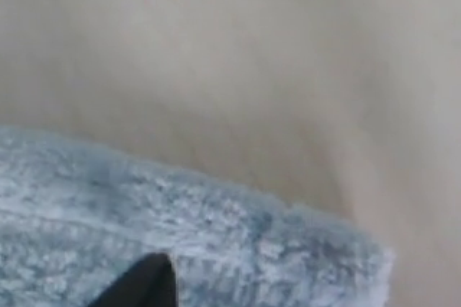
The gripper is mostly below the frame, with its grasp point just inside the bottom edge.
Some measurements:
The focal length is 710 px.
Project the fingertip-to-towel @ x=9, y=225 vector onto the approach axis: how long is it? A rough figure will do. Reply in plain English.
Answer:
The towel is 7 millimeters ahead.
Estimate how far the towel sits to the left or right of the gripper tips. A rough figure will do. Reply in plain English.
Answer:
Looks like 55 millimeters to the left.
